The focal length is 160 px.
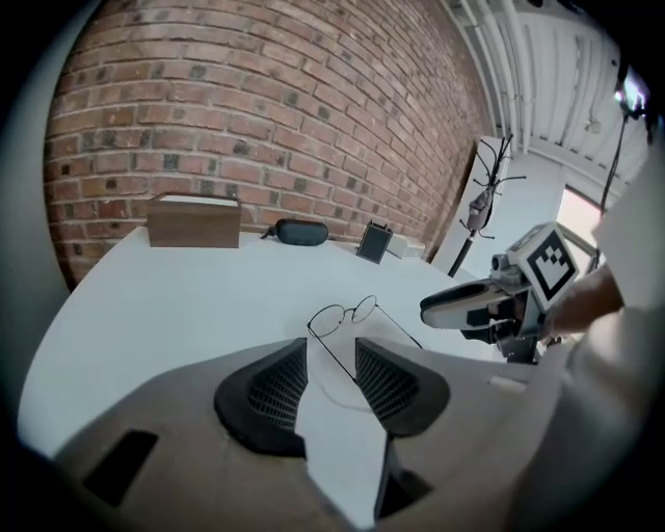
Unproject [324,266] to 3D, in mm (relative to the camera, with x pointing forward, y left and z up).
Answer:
(396, 21, -11)

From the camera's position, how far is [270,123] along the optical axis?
0.318 m

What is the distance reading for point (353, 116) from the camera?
41.3 centimetres

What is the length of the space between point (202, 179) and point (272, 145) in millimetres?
206

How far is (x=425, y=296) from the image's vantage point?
425 mm

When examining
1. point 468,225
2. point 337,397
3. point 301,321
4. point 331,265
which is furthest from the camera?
point 468,225

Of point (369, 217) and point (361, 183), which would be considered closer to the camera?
point (361, 183)

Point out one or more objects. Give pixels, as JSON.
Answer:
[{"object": "glasses", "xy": [342, 313]}]

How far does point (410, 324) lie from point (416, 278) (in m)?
0.289

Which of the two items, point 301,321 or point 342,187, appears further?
point 342,187

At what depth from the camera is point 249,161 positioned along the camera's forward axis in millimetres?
347

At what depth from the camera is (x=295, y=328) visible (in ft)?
0.673

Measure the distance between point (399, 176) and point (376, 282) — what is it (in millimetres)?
565

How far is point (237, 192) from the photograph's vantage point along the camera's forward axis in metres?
0.371

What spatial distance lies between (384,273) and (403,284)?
6.7 cm

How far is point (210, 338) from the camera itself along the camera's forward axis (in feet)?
0.477

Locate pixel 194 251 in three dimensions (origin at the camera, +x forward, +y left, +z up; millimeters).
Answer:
(263, 285, 21)

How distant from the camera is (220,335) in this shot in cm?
15.5
